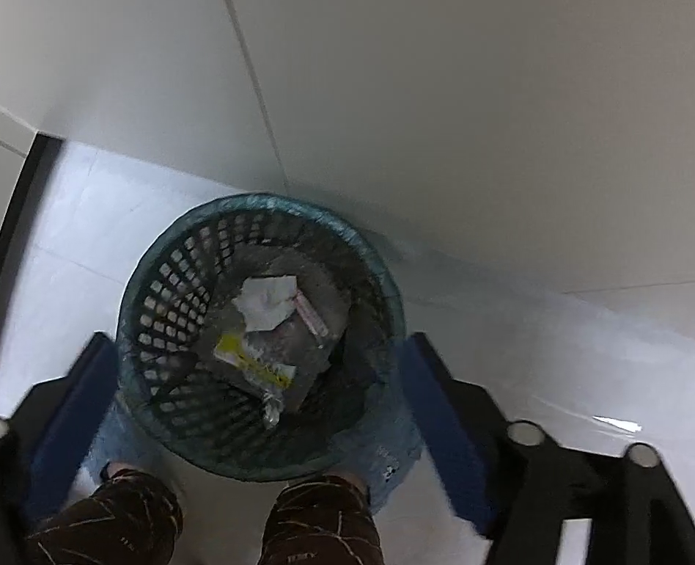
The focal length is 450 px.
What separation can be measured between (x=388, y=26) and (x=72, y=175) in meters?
0.689

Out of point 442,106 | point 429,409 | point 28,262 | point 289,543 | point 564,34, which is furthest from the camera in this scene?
point 28,262

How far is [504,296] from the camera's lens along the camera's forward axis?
67.1 cm

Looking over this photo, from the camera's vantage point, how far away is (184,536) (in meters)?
0.632

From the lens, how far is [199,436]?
1.377ft

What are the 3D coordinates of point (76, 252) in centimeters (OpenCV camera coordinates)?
(-44.0, -4.0, 64.4)

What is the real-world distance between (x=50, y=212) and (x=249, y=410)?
1.601ft

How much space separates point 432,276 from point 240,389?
318 millimetres

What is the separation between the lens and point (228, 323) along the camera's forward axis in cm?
56.1

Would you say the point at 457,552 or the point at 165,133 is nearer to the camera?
the point at 165,133

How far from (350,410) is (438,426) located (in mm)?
366

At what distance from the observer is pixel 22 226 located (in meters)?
0.637

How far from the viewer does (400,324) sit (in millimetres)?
421

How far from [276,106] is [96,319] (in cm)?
54.0

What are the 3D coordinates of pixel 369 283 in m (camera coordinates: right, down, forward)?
(0.022, 0.001, 0.454)

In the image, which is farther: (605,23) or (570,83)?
(570,83)

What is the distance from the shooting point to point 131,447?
1.959 feet

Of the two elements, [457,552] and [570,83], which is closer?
[570,83]

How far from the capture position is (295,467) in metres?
0.396

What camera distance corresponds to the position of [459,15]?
0.142 metres

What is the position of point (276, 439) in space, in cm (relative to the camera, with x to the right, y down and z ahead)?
(-7.0, 17.0, 46.3)

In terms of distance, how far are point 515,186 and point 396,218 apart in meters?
0.216

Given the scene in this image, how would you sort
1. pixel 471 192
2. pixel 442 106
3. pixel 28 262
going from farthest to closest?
pixel 28 262, pixel 471 192, pixel 442 106
